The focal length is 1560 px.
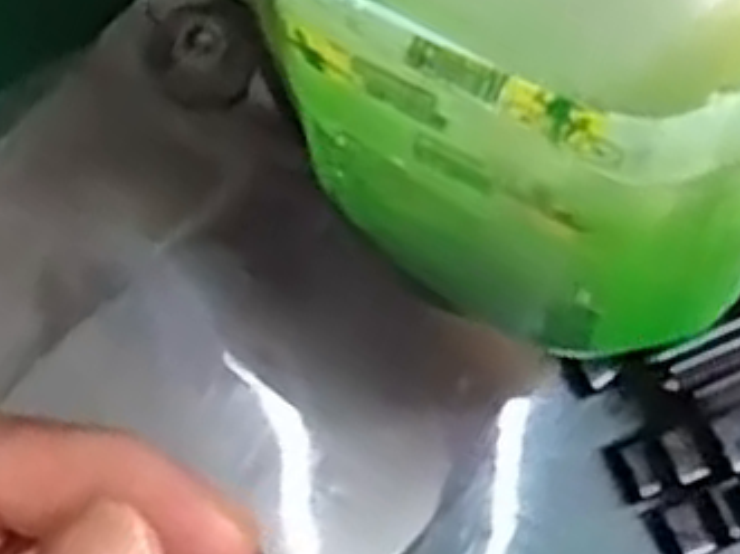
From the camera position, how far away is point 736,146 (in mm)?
181

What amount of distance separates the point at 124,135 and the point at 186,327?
41 millimetres

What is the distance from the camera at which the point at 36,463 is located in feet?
0.716

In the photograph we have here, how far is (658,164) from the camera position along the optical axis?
179 millimetres

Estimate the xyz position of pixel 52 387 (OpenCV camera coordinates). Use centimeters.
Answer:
(-5.7, 2.0, 27.8)

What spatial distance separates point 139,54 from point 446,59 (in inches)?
5.18

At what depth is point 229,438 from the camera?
11.28 inches

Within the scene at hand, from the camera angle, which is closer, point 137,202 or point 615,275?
point 615,275

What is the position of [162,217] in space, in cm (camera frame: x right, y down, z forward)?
(-4.0, -1.1, 29.7)

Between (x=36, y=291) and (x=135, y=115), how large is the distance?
0.040 metres

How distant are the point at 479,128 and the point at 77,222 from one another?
0.123 meters

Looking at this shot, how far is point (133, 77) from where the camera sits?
0.991 feet

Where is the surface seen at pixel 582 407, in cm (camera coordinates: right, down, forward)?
(3.9, 2.4, 29.3)

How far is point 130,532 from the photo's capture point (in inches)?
7.89

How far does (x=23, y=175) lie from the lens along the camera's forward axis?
0.964 ft

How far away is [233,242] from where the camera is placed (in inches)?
11.77

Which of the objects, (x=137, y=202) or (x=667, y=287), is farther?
(x=137, y=202)

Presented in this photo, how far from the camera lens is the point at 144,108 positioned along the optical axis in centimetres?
30.2

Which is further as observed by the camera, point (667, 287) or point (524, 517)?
point (524, 517)

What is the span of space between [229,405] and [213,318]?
17 millimetres
